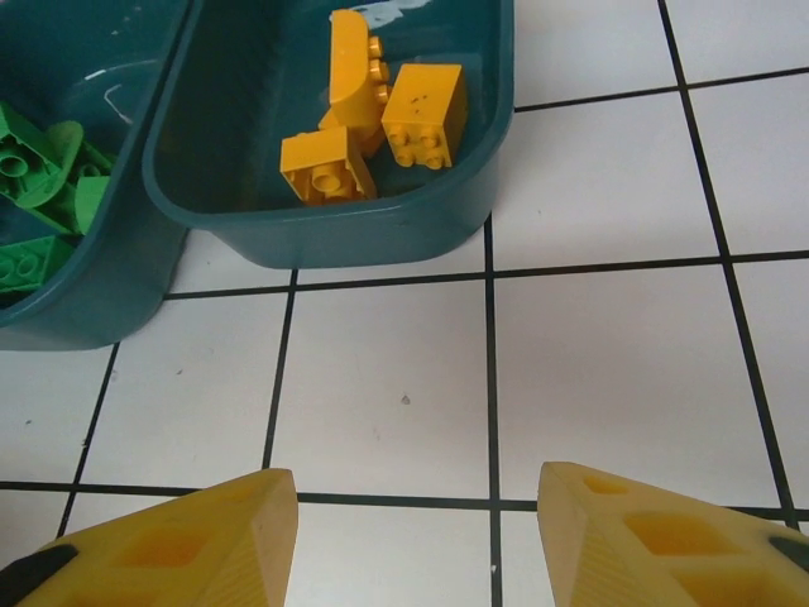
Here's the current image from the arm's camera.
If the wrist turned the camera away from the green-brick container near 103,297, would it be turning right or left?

right

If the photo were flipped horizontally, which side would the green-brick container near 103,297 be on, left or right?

right

